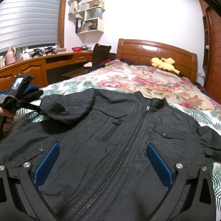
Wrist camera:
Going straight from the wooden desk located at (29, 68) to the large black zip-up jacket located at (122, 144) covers 47.5 in.
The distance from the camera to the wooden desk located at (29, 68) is 32.2 in.
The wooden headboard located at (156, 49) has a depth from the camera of 56.4 in.
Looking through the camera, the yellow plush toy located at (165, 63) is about 52.6 in away.
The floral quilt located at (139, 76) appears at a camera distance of 41.6 in.
